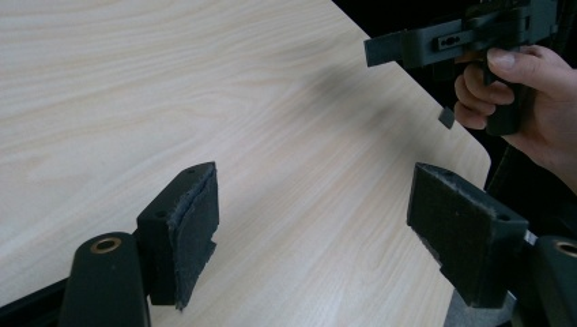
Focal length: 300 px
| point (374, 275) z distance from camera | 21.8 cm |
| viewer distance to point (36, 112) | 17.2 cm |
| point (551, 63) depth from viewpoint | 21.2 cm |
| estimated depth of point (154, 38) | 24.5 cm |
